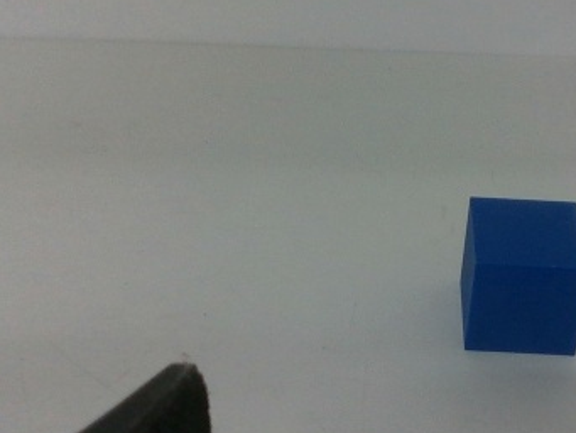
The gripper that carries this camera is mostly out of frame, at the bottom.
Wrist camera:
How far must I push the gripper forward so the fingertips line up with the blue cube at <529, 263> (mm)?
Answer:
Along where the gripper points, the separation between its tips and the blue cube at <529, 263> is 182 millimeters.
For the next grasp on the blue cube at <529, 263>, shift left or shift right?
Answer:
To reach the blue cube at <529, 263>, the hand has to go right.
